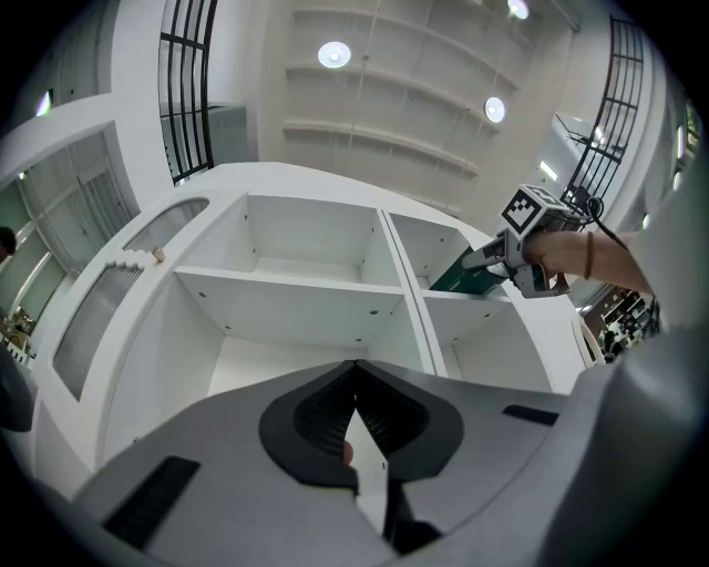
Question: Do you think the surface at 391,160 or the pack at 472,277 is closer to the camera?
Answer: The pack at 472,277

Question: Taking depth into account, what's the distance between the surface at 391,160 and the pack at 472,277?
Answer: ~4.727 metres

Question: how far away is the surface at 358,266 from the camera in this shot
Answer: ~0.627 metres

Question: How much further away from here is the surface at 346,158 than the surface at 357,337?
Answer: ~3.291 metres

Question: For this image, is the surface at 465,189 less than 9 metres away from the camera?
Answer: Yep

